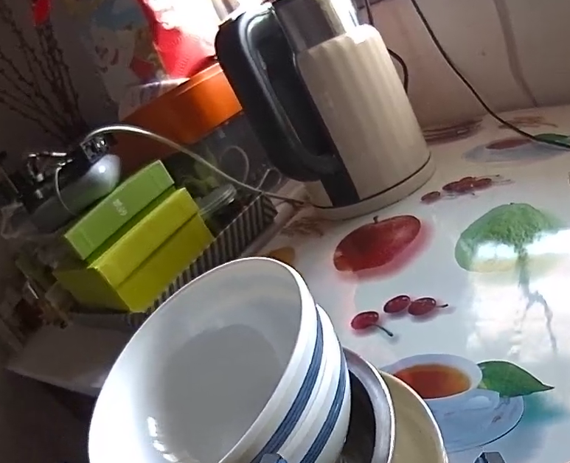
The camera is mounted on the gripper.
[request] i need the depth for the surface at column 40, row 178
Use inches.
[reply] About 22.1in from the camera.
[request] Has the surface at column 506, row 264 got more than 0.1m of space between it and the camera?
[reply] Yes
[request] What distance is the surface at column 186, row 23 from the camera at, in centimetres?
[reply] Looks like 61.8cm.
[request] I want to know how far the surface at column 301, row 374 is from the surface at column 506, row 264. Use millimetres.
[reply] I get 213mm.
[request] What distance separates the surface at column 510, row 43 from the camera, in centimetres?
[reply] I'd say 49.7cm.
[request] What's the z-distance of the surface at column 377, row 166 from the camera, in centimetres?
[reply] It's 43.8cm away.
